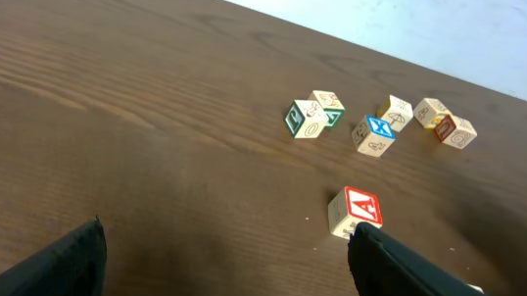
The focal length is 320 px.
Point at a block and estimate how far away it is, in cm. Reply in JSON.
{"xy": [354, 205], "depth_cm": 25.1}
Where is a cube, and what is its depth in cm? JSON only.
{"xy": [395, 112], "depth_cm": 38.6}
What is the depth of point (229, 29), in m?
0.472
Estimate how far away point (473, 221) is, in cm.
32.7
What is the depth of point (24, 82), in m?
0.281
